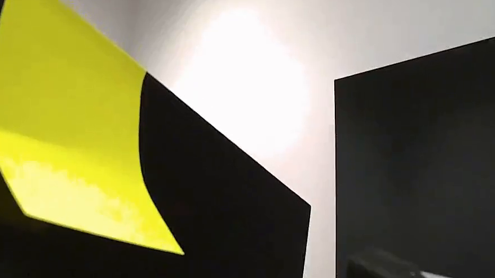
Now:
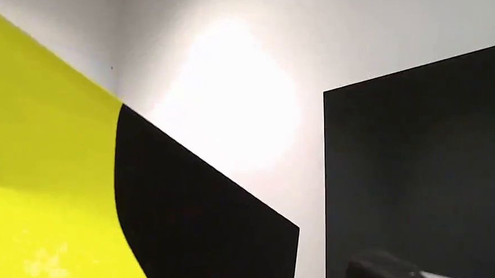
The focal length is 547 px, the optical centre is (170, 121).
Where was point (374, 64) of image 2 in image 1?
[383, 53]
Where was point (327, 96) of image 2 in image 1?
[338, 85]
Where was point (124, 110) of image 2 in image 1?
[148, 79]
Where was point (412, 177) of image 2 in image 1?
[422, 165]
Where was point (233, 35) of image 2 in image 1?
[243, 23]
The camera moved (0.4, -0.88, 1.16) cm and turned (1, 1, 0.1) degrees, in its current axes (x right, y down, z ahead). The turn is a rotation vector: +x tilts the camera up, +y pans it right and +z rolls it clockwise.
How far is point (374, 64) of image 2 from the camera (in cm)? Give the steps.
In image 1: (383, 53)
Lens distortion: small
Without the rotation = (383, 53) rotated by (-1, -1, -0.1) degrees = (372, 63)
Parallax in x = 372 - 374 = -2 px, too small to triangulate
Depth by eye: about 180.7 cm
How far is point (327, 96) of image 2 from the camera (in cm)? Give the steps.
In image 1: (338, 85)
Lens distortion: small
Without the rotation = (338, 85) rotated by (-1, -1, -0.1) degrees = (327, 94)
Parallax in y = 94 - 96 = -2 px, too small to triangulate
Depth by eye: about 174.7 cm
